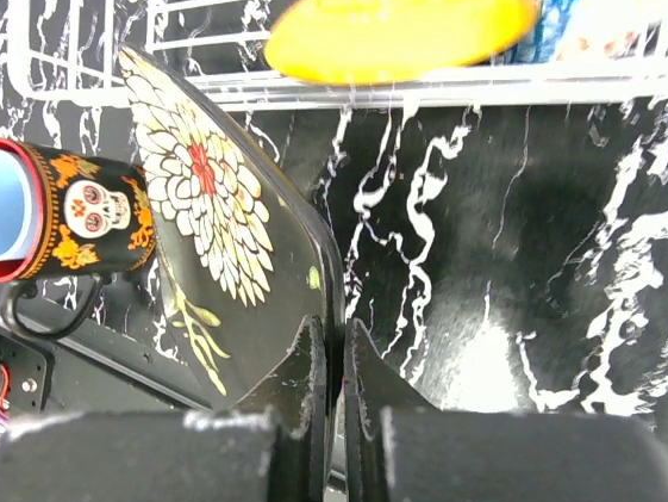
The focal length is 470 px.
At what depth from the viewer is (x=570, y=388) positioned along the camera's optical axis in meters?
0.292

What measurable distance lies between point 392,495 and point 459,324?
0.985ft

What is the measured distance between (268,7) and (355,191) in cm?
16.5

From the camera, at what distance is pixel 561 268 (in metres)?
0.294

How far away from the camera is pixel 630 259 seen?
278mm

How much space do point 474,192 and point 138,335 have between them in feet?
1.066

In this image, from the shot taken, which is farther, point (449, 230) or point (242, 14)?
point (242, 14)

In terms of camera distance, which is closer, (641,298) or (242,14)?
(641,298)

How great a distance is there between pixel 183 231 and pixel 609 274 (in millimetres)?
249

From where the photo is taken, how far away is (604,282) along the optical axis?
284 mm

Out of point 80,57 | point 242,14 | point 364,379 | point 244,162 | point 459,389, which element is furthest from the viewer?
point 80,57

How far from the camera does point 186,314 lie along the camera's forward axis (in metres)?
0.217

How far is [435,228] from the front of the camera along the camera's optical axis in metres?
0.325

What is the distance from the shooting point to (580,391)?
0.952 feet

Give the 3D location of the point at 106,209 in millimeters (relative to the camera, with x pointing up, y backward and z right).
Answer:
(32, -365, -177)

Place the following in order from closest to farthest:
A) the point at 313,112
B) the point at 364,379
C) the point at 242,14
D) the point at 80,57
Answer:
1. the point at 364,379
2. the point at 313,112
3. the point at 242,14
4. the point at 80,57

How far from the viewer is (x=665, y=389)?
0.272 m

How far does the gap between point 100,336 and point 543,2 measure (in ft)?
1.490

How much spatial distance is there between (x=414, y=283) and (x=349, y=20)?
175mm

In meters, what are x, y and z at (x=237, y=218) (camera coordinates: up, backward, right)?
(0.011, -0.169, -0.035)

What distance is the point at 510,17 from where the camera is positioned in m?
0.221

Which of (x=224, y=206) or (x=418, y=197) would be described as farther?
(x=418, y=197)

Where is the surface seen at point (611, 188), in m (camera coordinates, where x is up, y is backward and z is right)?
(0.038, -0.282, 0.170)
